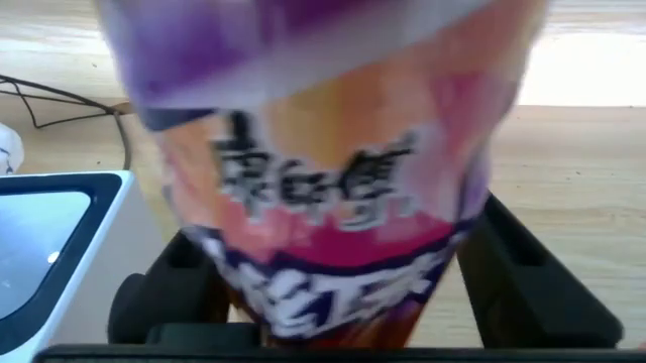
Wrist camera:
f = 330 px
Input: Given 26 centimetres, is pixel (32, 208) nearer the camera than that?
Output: yes
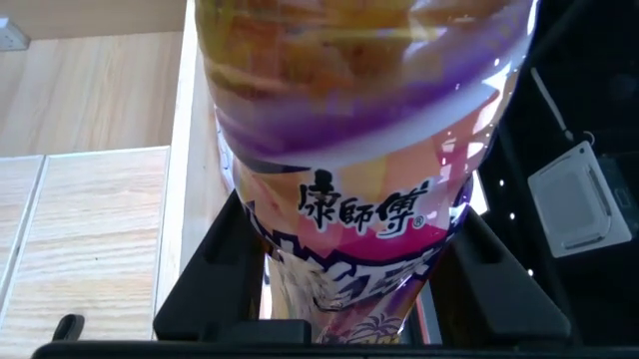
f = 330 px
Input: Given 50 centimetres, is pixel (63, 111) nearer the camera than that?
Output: no
